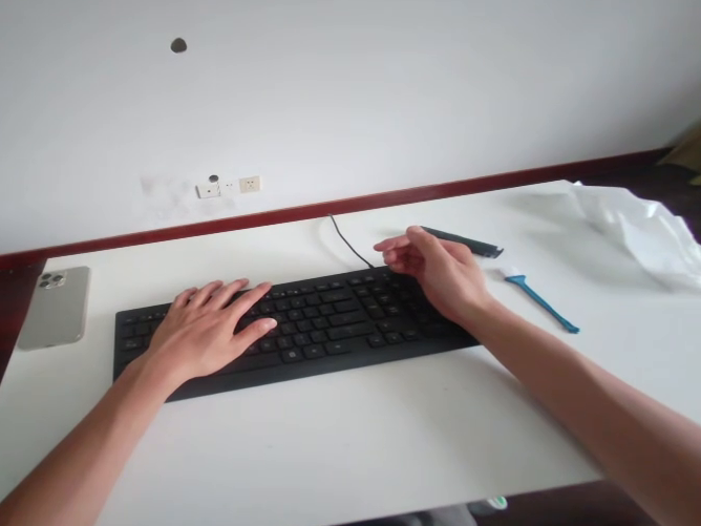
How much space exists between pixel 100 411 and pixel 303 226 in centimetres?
40.8

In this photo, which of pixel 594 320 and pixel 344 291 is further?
pixel 594 320

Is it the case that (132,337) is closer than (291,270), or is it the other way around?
(132,337)

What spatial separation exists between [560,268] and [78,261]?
2.234 feet

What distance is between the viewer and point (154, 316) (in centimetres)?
34.8

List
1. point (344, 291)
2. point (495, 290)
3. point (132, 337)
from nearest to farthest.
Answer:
1. point (132, 337)
2. point (344, 291)
3. point (495, 290)

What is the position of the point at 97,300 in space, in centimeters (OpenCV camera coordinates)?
(-33.3, 7.0, 36.1)

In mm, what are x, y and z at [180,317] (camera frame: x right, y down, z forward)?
(-184, 83, 327)

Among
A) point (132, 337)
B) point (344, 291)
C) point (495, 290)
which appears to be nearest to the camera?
point (132, 337)

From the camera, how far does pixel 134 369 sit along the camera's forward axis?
25.9 centimetres

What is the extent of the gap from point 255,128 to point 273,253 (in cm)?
102.0

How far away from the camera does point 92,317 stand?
0.342 meters

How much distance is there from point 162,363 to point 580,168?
5.980 ft

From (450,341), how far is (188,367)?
0.277 metres

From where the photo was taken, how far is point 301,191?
1365 millimetres

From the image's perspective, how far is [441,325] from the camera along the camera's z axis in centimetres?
41.9

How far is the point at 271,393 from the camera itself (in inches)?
12.50

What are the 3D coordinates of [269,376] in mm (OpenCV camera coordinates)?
(-81, 155, 330)

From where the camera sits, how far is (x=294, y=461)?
0.304m

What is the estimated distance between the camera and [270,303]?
390mm

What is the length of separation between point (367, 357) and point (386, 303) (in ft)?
0.297

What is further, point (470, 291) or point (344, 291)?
point (344, 291)

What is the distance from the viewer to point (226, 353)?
31.1 centimetres
